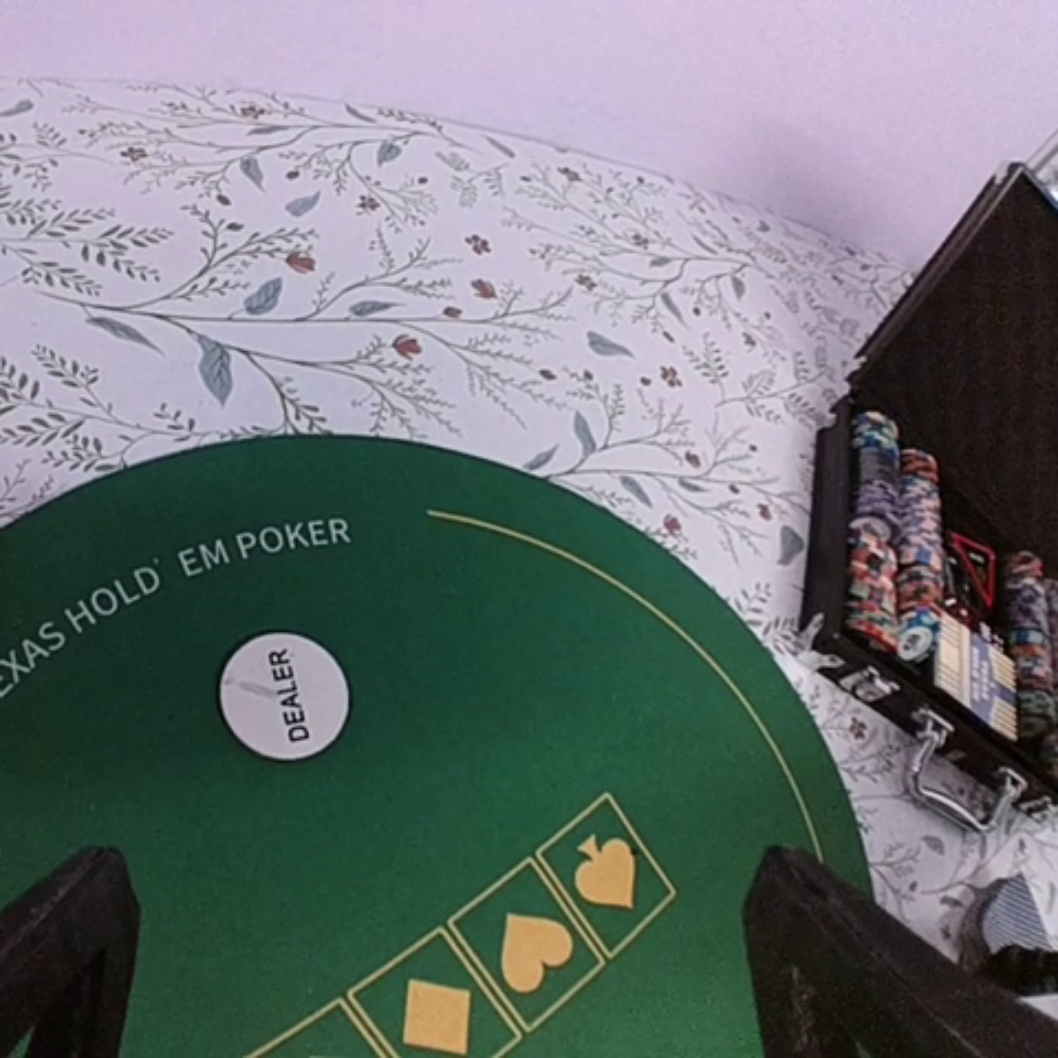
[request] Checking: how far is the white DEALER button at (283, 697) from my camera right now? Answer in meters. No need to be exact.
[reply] 0.26 m
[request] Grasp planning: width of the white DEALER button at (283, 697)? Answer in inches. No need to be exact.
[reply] 2 in
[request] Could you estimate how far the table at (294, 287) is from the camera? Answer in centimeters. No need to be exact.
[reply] 36 cm
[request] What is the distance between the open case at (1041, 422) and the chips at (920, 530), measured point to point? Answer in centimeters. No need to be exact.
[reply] 17 cm
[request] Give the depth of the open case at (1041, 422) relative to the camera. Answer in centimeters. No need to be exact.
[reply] 43 cm
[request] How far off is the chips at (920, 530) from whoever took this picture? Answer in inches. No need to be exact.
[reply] 16 in
